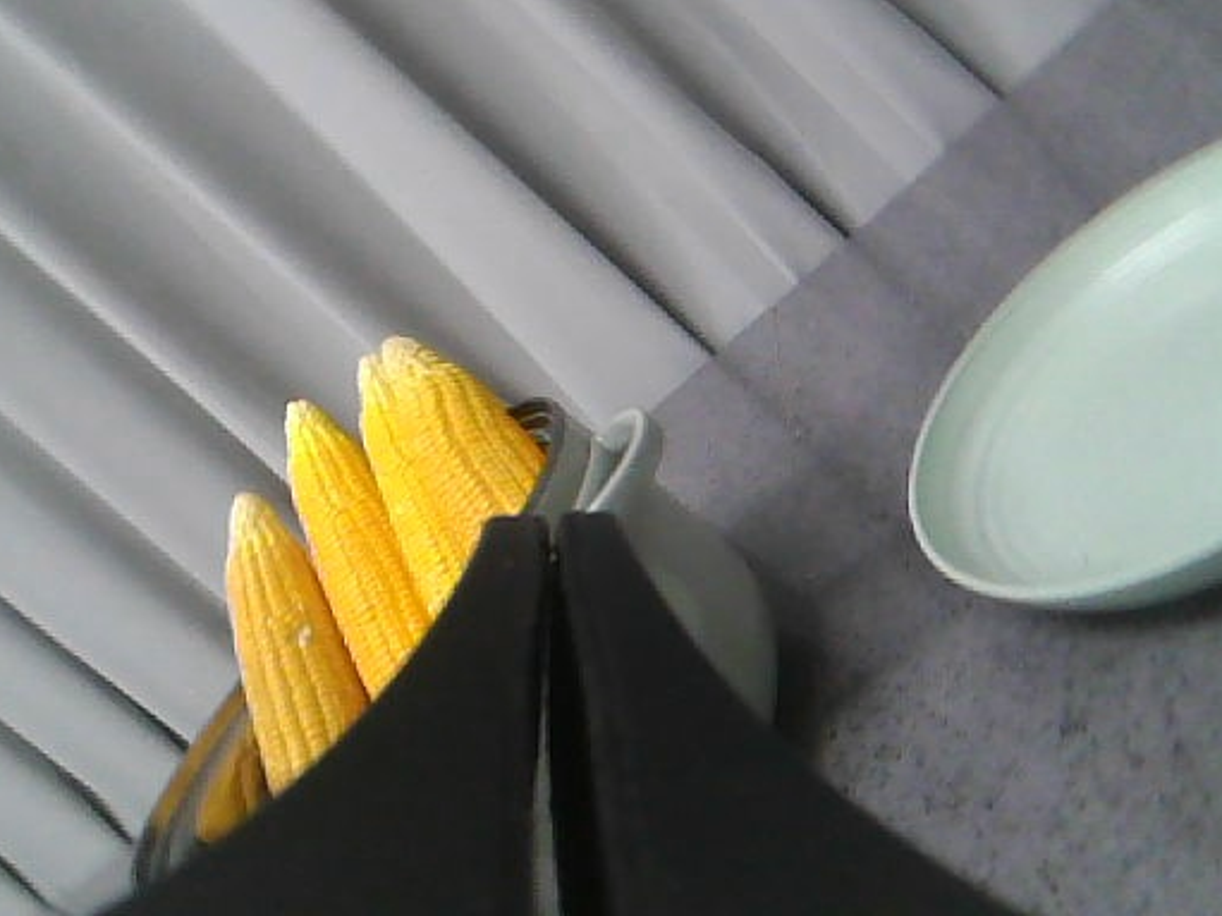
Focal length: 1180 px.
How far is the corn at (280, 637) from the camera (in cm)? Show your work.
True size ~ 4.4 cm
Endpoints: (238, 648), (335, 624)
Size in pixels = sqrt((335 - 238)**2 + (648 - 624)**2) = 100 px
Depth = focal length * true size / size in pixels = 1180 * 4.4 / 100 = 51.9 cm
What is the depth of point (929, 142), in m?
0.766
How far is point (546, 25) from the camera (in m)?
0.761
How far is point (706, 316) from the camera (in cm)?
83.6
